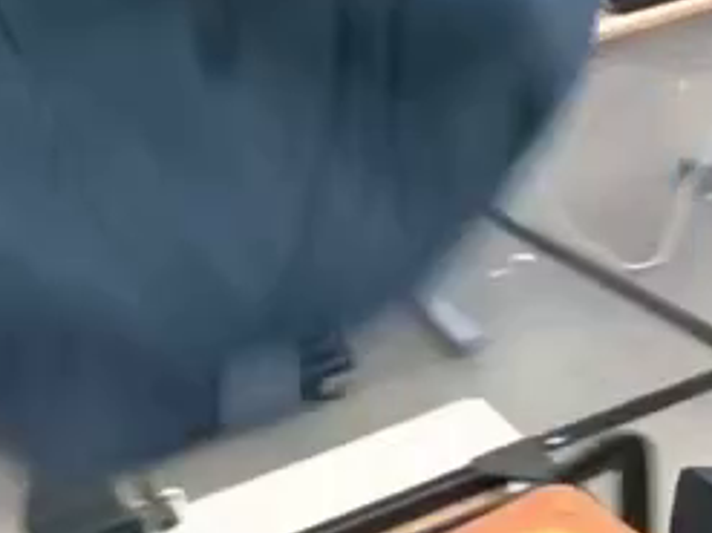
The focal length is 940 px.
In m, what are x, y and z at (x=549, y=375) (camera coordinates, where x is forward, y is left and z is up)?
(2.543, -0.503, -0.298)

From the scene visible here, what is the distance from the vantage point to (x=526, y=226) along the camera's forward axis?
3.427m

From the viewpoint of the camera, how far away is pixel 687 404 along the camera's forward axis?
233.1 cm

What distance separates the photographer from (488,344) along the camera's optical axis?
2737 millimetres

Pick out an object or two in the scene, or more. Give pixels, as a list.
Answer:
- blue hat (177, 145)

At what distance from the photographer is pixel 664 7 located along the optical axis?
2.544m

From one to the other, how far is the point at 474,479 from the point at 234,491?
22.2 centimetres

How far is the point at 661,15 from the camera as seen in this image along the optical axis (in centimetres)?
253.5

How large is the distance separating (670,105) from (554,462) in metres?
3.724

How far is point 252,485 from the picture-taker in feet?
2.803

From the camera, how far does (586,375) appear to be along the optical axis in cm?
251.6

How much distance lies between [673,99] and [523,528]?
388.4 centimetres

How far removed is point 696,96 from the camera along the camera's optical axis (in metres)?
4.259

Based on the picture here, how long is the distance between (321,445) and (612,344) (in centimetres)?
84.8

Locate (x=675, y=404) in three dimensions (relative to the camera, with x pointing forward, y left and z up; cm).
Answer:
(233.7, -76.3, -34.1)
